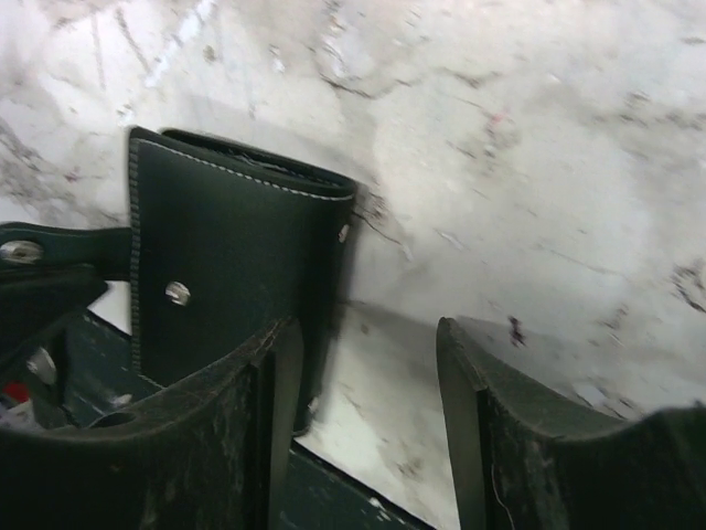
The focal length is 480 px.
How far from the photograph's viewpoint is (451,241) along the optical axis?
140mm

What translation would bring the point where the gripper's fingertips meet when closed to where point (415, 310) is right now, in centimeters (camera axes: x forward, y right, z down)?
(0.5, 1.6, -0.5)

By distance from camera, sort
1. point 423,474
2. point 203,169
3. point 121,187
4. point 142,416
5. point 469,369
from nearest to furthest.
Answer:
1. point 142,416
2. point 469,369
3. point 203,169
4. point 423,474
5. point 121,187

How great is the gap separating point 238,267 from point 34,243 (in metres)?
0.067

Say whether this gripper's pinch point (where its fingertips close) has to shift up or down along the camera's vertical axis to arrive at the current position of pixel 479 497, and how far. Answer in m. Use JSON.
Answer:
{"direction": "down", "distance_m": 0.020}

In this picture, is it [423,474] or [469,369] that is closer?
[469,369]

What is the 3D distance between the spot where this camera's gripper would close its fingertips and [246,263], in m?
0.044

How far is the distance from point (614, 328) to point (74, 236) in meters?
0.174

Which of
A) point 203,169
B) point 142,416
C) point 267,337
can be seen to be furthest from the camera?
point 203,169

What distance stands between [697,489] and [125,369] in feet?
0.944

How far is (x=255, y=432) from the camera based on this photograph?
3.85 inches

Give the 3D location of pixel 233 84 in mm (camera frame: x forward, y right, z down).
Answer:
(168, -41, -62)

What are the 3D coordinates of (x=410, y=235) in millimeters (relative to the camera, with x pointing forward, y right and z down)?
(147, 18, -9)

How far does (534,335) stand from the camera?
0.134 metres

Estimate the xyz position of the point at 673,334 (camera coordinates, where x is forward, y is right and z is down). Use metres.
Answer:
(0.114, 0.080, 0.017)

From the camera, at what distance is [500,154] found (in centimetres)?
12.5

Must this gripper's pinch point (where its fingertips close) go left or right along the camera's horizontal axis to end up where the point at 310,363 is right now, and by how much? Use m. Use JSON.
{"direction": "left", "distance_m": 0.020}

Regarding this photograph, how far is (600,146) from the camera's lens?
111 millimetres

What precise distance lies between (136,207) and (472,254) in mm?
112

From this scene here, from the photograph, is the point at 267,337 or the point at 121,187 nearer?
the point at 267,337

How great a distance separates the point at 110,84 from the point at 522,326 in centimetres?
18.8

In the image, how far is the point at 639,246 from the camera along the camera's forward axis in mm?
112

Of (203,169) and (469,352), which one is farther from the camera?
(203,169)

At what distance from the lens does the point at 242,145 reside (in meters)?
0.171

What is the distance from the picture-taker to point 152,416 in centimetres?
7.6

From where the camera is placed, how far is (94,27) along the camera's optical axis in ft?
0.650

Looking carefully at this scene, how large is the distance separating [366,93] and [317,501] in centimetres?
17.4
